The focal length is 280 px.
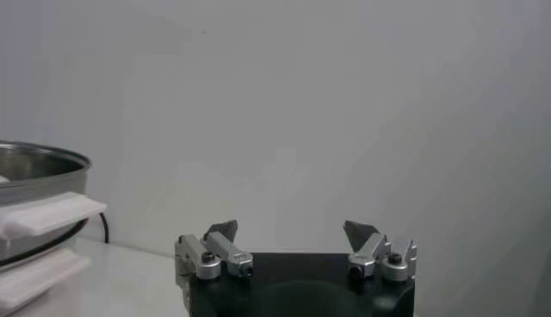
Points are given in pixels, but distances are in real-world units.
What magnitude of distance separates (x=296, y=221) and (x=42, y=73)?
2.083 feet

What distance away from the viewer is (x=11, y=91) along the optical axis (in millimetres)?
625

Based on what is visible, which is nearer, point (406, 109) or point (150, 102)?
point (406, 109)

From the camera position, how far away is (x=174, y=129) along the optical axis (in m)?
0.575

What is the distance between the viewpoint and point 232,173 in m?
0.566

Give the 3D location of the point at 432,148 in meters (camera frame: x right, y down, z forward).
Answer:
(0.282, -0.020, 0.514)

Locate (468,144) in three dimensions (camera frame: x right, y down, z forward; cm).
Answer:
(34.4, -2.8, 50.6)

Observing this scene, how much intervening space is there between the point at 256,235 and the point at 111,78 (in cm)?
44.6

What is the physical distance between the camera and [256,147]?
0.555 meters

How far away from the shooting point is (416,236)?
537 millimetres

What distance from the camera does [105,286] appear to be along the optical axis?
0.466 metres

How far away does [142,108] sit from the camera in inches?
22.90

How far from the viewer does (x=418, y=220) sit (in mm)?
533

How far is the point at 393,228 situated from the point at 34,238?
53.2 centimetres

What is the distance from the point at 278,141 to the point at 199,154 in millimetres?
164

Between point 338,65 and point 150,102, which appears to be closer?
point 338,65

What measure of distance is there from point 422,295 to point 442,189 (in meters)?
0.214

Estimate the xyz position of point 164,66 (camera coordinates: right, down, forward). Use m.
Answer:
(-0.230, -0.188, 0.568)

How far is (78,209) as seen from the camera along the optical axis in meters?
0.271

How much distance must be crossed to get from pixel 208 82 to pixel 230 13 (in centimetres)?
13.7
